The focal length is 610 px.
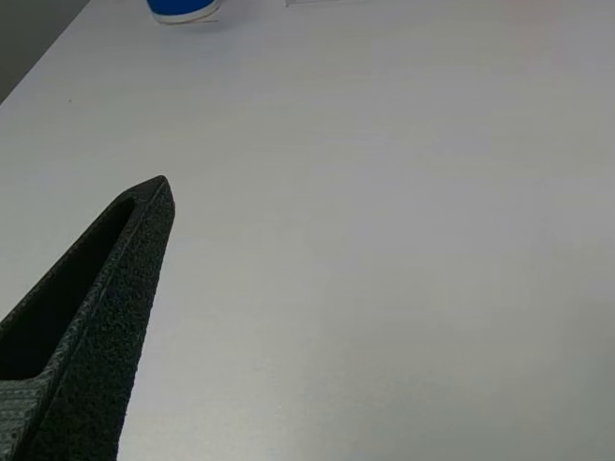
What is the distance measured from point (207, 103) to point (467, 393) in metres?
0.280

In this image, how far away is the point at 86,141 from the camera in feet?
1.355

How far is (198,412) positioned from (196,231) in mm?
109

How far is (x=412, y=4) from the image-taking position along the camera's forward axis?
0.511 m

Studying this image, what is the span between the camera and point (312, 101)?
0.411 metres

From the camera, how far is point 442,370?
0.242 meters

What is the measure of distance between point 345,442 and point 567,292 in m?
0.117

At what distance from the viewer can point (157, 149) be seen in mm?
393

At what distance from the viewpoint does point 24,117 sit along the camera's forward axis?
45.0cm

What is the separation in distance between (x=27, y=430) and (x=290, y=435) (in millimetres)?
172

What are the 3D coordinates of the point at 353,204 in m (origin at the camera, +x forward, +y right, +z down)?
(0.325, 0.026, -0.014)

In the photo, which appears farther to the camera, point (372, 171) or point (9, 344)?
point (372, 171)

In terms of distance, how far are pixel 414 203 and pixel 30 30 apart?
2.358ft

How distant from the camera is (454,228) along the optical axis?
0.300 m

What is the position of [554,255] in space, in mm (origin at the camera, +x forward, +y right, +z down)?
(277, 117, 12)

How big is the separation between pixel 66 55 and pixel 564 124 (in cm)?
40.7

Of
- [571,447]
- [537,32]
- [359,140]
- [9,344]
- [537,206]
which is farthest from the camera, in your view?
[537,32]

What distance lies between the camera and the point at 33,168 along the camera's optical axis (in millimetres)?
398

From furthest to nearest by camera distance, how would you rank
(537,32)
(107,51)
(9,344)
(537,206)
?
(107,51)
(537,32)
(537,206)
(9,344)

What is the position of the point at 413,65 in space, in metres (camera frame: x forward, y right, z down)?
(0.430, 0.078, -0.120)

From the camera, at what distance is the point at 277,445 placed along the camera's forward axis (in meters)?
0.230

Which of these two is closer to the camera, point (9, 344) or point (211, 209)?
point (9, 344)
